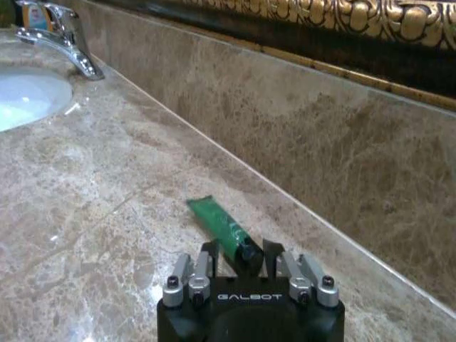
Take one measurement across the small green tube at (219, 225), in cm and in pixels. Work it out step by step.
True size ≈ 9.9 cm
Edges: (197, 198), (258, 272)
Size in pixels = √((258 − 197)² + (272 − 198)²) = 96 px
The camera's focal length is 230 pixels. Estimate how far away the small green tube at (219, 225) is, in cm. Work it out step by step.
Depth = focal length × true size / size in pixels = 230 × 9.9 / 96 = 23.7 cm
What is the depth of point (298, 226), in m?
0.262
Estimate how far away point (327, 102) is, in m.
0.239
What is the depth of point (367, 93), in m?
0.210
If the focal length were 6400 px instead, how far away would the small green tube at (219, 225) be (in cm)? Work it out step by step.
Depth = focal length × true size / size in pixels = 6400 × 9.9 / 96 = 660.0 cm
